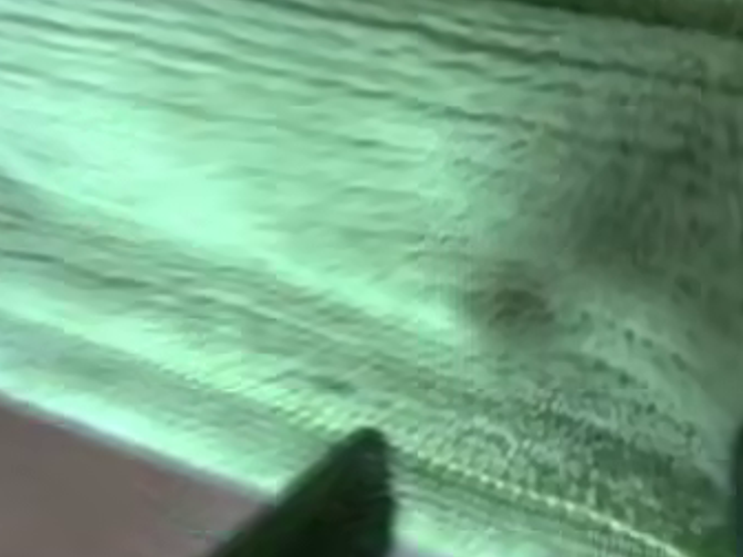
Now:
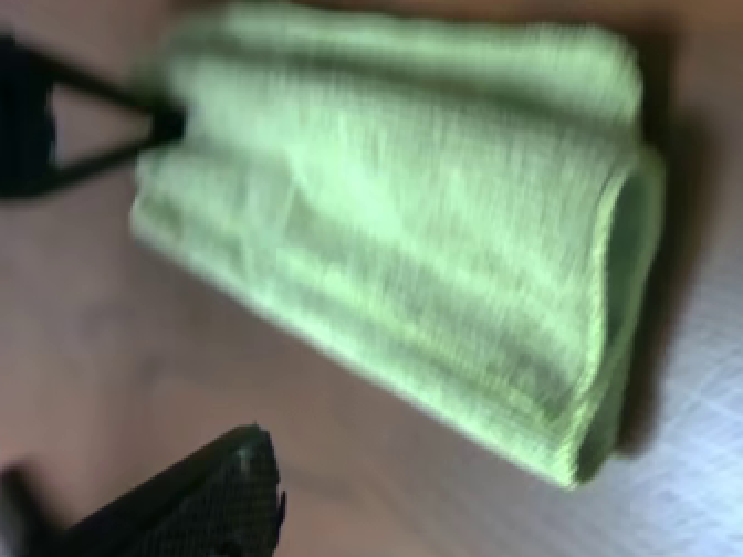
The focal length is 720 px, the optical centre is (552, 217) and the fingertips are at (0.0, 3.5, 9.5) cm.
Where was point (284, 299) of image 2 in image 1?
[2, 362]
